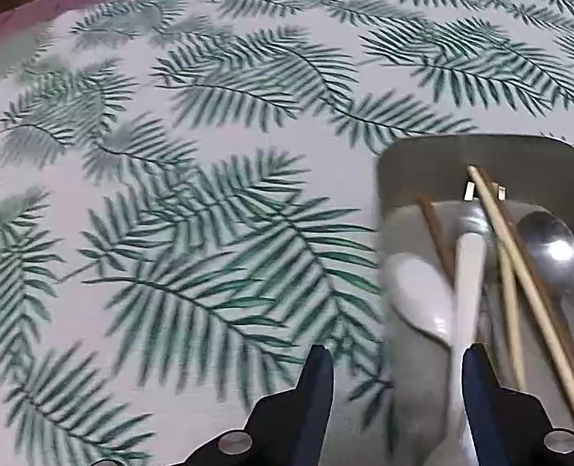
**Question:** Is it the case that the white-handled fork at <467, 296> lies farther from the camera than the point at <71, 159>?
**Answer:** no

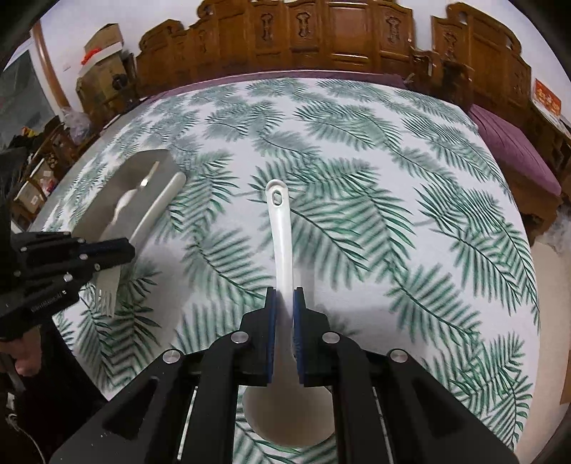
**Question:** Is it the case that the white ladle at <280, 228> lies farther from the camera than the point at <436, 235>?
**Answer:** no

